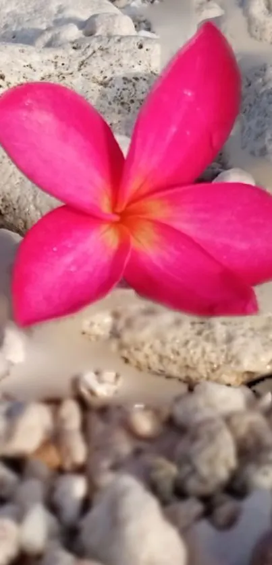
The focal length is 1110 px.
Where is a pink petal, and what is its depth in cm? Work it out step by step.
Location: (183, 117)
Endpoints: (121, 209), (225, 40)
Size in the image = √((225 − 121)² + (209 − 40)²) = 198 px
Physical size ≈ 4.5 cm
Distance from the camera = focal length × physical size / size in the image = 1110 × 4.5 / 198 = 25.2 cm
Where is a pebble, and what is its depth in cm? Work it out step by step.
Location: (205, 458)
Endpoints: (192, 495), (219, 419)
Size in the image = √((219 − 192)² + (495 − 419)²) = 81 px
Physical size ≈ 1.5 cm
Distance from the camera = focal length × physical size / size in the image = 1110 × 1.5 / 81 = 20.6 cm
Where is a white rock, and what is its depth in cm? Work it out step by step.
Location: (210, 403)
Endpoints: (171, 412), (252, 392)
Size in the image = √((252 − 171)² + (412 − 392)²) = 83 px
Physical size ≈ 1.7 cm
Distance from the camera = focal length × physical size / size in the image = 1110 × 1.7 / 83 = 22.7 cm
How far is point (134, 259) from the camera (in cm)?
24.0
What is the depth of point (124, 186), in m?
0.24
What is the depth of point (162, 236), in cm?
24.2
